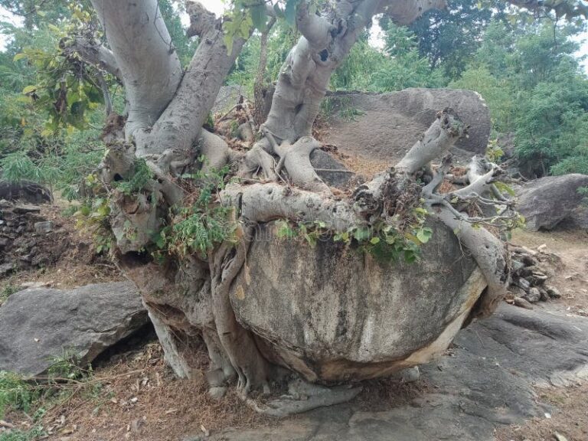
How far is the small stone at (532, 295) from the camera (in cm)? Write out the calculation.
Edges: (524, 295), (541, 295)
Real size ≈ 27.7 cm
Size in pixels = 541 - 524 = 17 px
Focal length ≈ 410 px
Depth = focal length × real size / size in pixels = 410 × 27.7 / 17 = 668.1 cm
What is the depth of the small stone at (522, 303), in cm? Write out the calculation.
Edges: (513, 299), (532, 306)
Real size ≈ 33.5 cm
Size in pixels = √((532 - 513)² + (306 - 299)²) = 20 px
Depth = focal length × real size / size in pixels = 410 × 33.5 / 20 = 686.8 cm
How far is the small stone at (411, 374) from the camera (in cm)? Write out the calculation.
Edges: (401, 378), (420, 372)
Real size ≈ 22.9 cm
Size in pixels = √((420 - 401)² + (378 - 372)²) = 20 px
Depth = focal length × real size / size in pixels = 410 × 22.9 / 20 = 469.4 cm
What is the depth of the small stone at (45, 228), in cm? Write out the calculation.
Edges: (34, 228), (53, 225)
Real size ≈ 39.3 cm
Size in pixels = √((53 - 34)² + (228 - 225)²) = 19 px
Depth = focal length × real size / size in pixels = 410 × 39.3 / 19 = 848.1 cm
